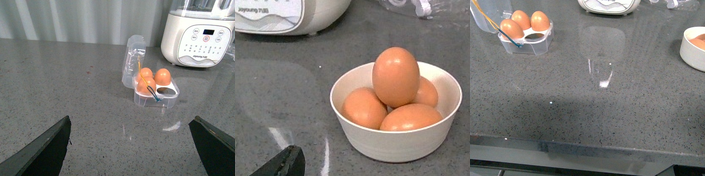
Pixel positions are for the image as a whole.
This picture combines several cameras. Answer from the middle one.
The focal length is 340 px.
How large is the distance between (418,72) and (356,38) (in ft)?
0.835

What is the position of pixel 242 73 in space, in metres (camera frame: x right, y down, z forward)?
(-0.139, -0.019, 0.458)

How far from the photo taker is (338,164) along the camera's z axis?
0.976ft

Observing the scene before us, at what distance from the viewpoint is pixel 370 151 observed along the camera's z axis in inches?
11.34

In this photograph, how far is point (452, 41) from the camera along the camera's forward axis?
49.9 cm

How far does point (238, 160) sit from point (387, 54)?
0.162 meters

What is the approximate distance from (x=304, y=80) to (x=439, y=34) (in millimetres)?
235

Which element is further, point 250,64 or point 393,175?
point 250,64

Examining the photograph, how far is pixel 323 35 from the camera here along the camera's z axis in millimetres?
547

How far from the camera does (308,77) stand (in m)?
0.437

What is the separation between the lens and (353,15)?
62.3 cm

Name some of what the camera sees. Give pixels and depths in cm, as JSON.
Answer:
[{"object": "round white bowl", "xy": [396, 140], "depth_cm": 26.3}]

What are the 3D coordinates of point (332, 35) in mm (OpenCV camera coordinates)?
(-31, -83, 545)

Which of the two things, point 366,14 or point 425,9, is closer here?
point 425,9

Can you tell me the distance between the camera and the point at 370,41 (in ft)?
1.696

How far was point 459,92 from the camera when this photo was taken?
0.295m

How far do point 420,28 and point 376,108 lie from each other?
11.62 inches

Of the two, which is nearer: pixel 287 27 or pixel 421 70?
pixel 421 70
